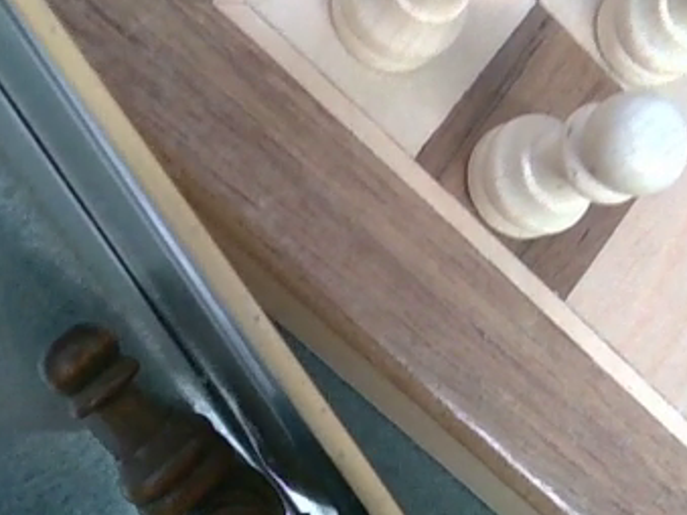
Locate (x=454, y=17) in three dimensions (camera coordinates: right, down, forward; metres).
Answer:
(0.013, -0.029, 0.099)

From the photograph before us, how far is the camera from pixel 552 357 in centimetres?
11.4

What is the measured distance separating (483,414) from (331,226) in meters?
0.03

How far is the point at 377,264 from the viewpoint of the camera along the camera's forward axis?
106mm

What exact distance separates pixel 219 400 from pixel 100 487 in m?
0.02

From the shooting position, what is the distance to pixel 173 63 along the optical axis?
0.322ft

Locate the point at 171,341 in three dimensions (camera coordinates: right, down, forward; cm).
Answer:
(-2.5, 1.2, 11.3)

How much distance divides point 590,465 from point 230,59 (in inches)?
2.93

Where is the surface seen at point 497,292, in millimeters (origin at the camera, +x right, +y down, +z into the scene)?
(21, 5, 112)

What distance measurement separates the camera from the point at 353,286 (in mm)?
104

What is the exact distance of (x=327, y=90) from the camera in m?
0.10

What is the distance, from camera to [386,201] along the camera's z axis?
0.11m

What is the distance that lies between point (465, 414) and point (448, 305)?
1.5cm

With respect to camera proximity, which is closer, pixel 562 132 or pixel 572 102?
pixel 562 132

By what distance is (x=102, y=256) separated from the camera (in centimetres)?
11.3

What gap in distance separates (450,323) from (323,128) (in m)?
0.03

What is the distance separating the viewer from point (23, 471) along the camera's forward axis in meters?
0.11

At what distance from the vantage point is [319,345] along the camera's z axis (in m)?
0.12
